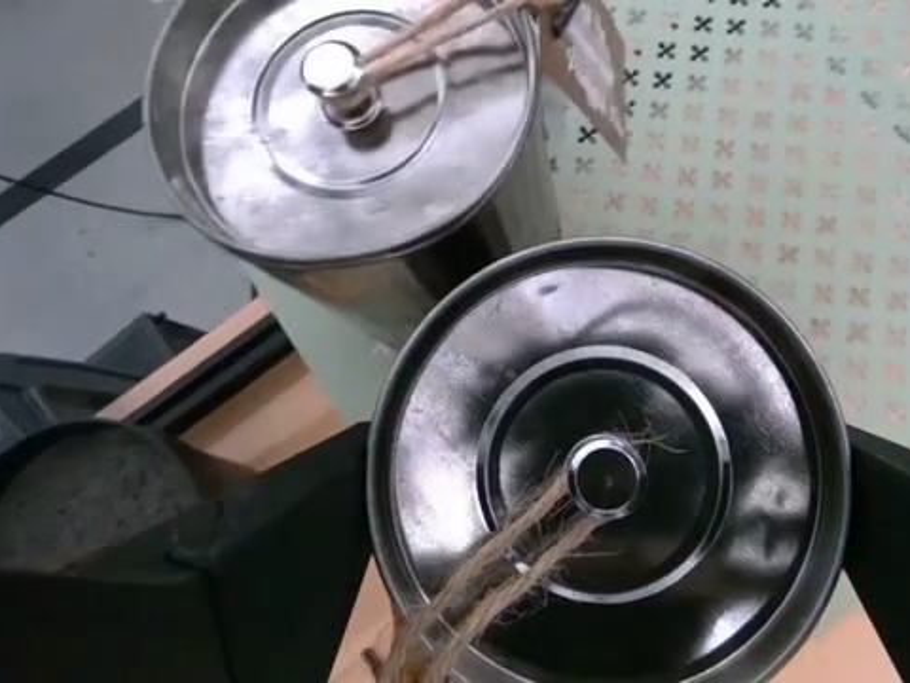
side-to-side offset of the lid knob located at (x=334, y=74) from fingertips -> Probably 4.9 centimetres to the left.
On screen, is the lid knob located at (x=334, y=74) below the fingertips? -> No.
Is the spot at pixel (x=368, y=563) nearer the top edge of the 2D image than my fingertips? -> No.
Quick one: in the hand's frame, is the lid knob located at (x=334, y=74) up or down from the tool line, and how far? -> It's 6.4 centimetres up in the gripper's frame.
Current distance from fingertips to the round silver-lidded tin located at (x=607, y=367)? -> Around 2.1 centimetres, I'd say.
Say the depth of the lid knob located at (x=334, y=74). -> Looks like 11.1 centimetres.
